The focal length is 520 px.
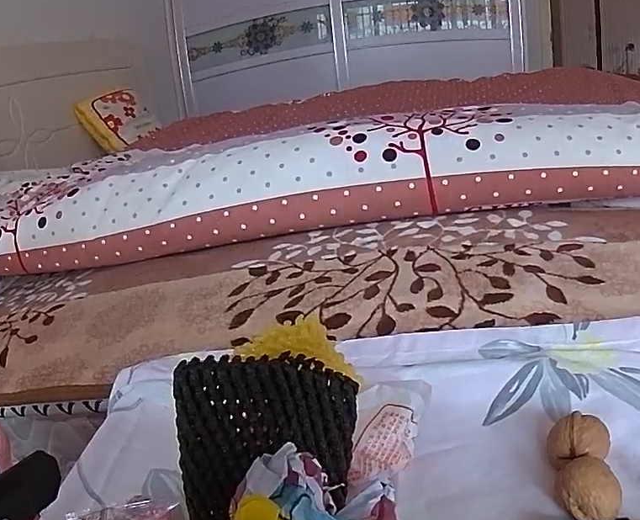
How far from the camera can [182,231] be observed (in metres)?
0.663

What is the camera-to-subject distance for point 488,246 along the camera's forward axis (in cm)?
51.3

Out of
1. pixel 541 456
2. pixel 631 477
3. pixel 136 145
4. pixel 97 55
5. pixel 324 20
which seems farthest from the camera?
pixel 324 20

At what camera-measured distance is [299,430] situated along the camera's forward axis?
0.213 meters

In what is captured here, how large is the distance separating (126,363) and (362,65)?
231.1 cm

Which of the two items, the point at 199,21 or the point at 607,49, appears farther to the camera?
the point at 607,49

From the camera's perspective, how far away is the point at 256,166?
0.646m

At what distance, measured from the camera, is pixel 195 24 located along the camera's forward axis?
255.9cm

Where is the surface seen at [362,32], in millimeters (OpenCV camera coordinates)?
(153, -1148, 2421)

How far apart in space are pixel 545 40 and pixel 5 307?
290.8 centimetres

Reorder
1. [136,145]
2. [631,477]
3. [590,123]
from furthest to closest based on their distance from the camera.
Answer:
1. [136,145]
2. [590,123]
3. [631,477]

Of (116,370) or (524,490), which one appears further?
(116,370)

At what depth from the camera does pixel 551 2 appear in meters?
2.921

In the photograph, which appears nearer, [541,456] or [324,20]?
[541,456]

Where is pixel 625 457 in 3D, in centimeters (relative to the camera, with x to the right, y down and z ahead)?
(16.7, 10.3, 23.3)

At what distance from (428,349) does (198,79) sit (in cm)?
265.1

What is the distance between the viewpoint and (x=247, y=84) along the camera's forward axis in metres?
2.635

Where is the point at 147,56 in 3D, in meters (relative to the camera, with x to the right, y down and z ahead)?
(-0.862, -1.015, 2.301)

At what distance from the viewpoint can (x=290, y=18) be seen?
246.5 centimetres

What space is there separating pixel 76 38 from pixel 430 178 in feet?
5.768

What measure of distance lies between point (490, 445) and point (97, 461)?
0.273m

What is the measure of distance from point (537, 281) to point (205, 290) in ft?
1.106

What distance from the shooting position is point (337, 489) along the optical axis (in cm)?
21.2
